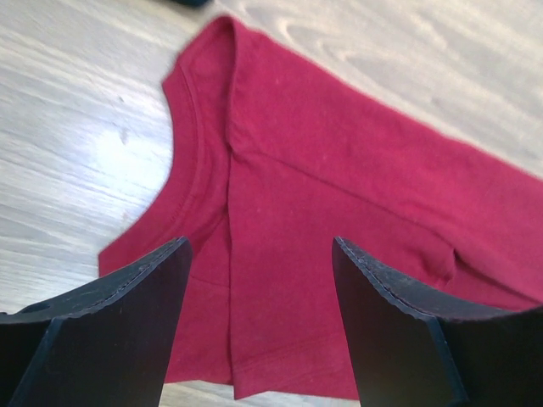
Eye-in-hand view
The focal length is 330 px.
The surface at (33,236) lies at roughly 21 centimeters from the camera.
Of the surface at (226,41) and the surface at (514,300), the one with the larger depth is the surface at (514,300).
Measured from the camera, the surface at (338,369) is 27 centimeters away.
The photo places the surface at (186,144) at a depth of 24 centimeters.
